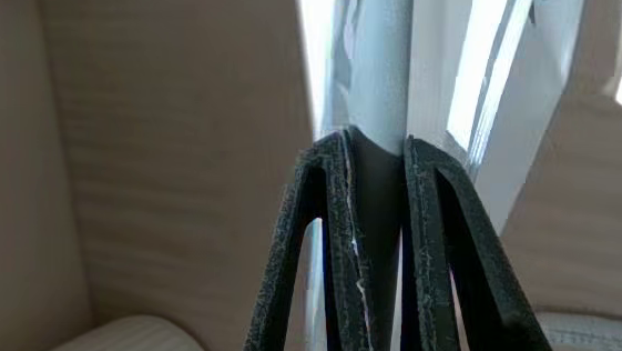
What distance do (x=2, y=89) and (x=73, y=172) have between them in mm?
54

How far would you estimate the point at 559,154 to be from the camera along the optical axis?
24.5cm

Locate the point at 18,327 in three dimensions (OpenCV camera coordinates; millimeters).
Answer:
(-139, 72, 341)

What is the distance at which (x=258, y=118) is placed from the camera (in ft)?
1.000

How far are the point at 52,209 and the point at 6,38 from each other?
0.279 ft

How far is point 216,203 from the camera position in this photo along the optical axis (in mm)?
326

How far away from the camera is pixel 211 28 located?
1.014 ft

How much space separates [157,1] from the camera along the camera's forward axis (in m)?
0.321

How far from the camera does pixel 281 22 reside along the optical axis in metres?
0.291

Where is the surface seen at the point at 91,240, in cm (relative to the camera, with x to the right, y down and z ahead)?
(-11.2, 3.4, 37.1)

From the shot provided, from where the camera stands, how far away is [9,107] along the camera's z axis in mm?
342

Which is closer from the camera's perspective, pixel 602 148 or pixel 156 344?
pixel 602 148

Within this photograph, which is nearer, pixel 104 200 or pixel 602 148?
pixel 602 148

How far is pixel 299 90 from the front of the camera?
0.292 m

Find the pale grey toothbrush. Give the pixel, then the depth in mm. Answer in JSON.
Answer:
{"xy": [383, 31], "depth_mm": 127}

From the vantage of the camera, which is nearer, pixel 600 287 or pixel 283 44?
pixel 600 287

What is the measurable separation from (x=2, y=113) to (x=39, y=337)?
0.109 metres

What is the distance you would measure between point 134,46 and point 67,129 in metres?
0.064
